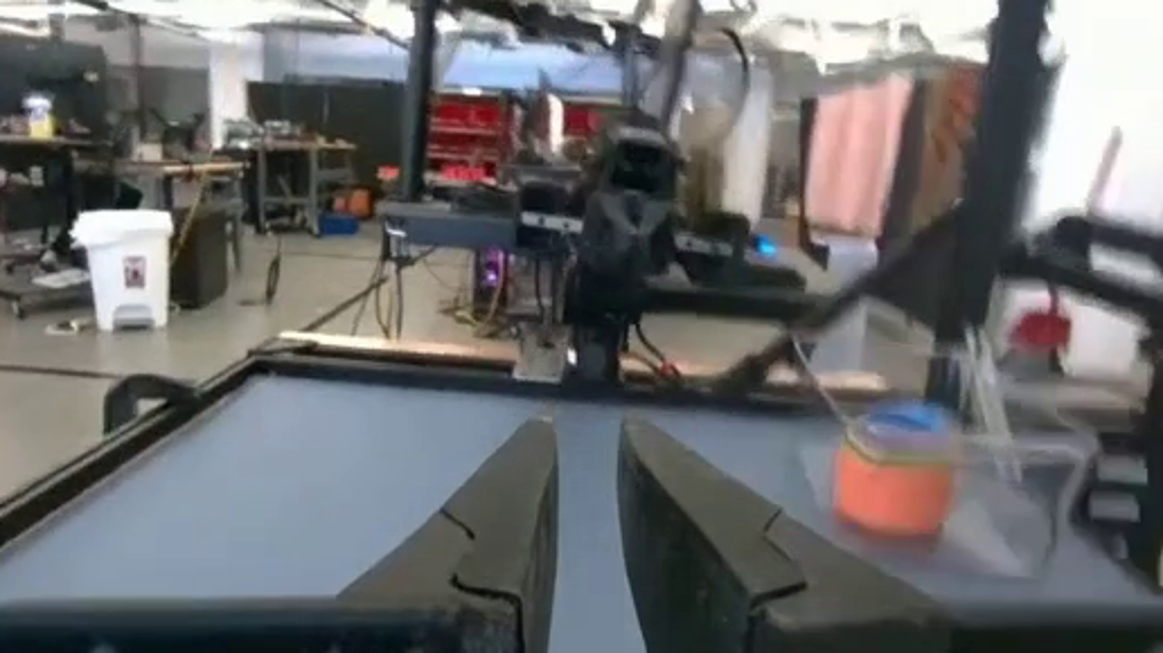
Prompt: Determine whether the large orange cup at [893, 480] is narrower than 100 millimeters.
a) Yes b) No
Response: a) Yes

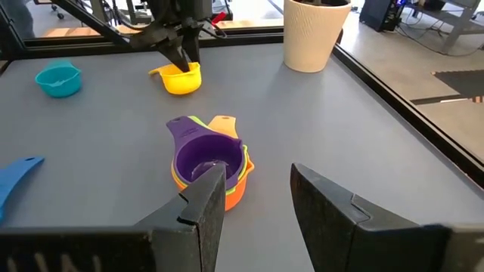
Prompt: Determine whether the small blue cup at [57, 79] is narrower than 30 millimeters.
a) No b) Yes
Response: a) No

